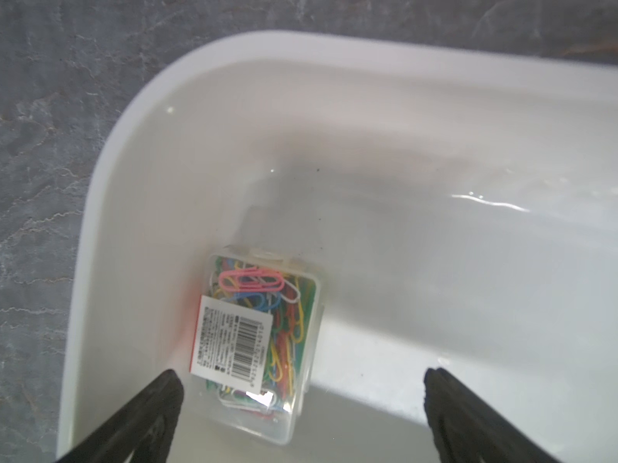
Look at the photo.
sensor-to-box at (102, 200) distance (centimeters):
6.9
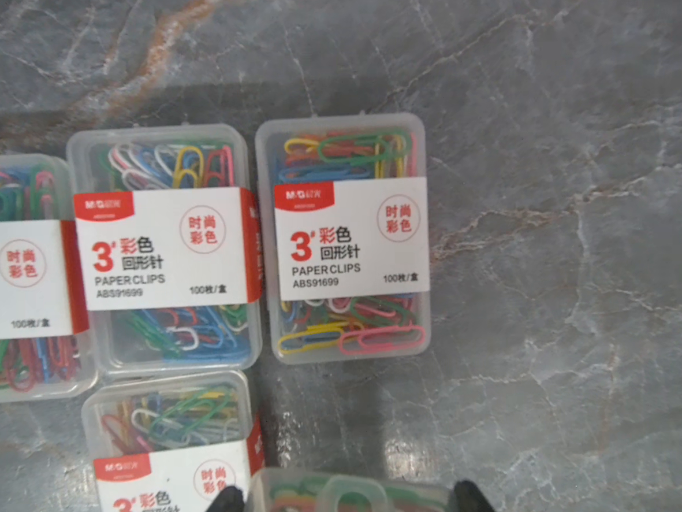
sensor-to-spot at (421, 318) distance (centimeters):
12.0
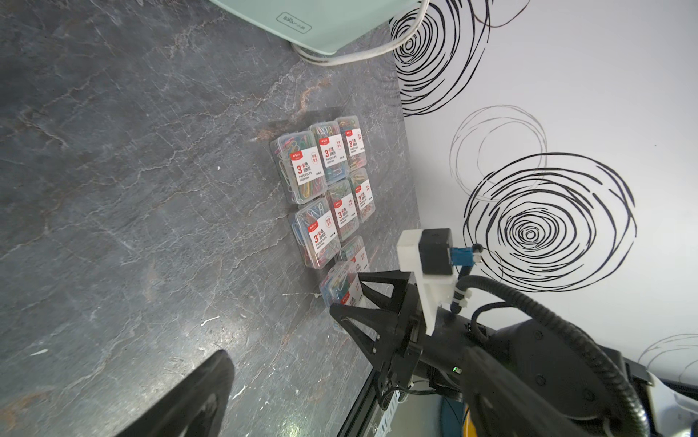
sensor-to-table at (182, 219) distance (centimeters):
19.2
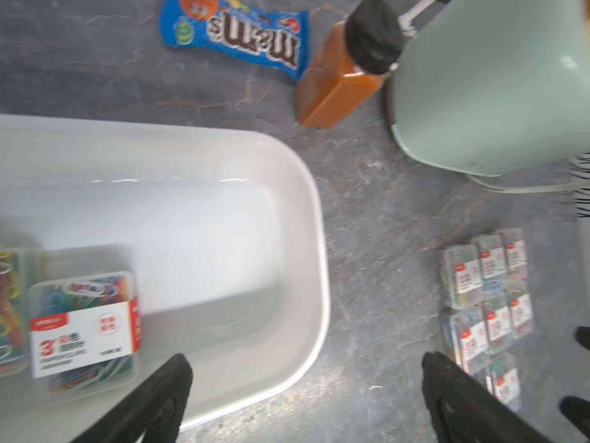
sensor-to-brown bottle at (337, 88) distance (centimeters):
19.0
